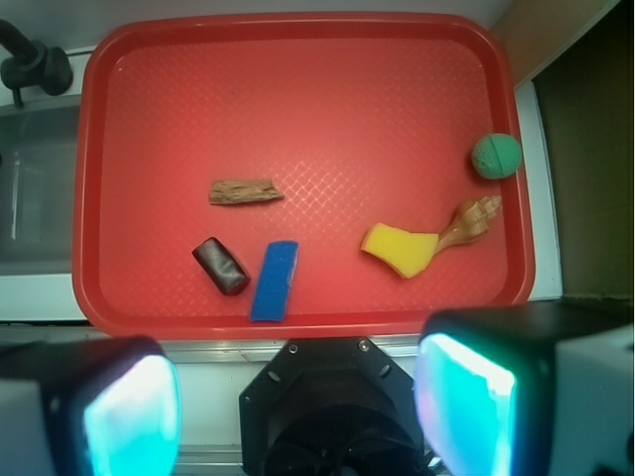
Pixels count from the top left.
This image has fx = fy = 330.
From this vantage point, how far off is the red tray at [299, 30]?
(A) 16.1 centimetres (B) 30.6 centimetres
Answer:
B
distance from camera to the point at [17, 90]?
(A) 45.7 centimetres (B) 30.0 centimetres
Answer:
B
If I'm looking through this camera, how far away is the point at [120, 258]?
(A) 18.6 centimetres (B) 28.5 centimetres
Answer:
B
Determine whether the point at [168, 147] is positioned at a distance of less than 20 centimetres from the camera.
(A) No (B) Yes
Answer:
A
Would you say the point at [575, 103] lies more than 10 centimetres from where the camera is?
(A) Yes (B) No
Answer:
A
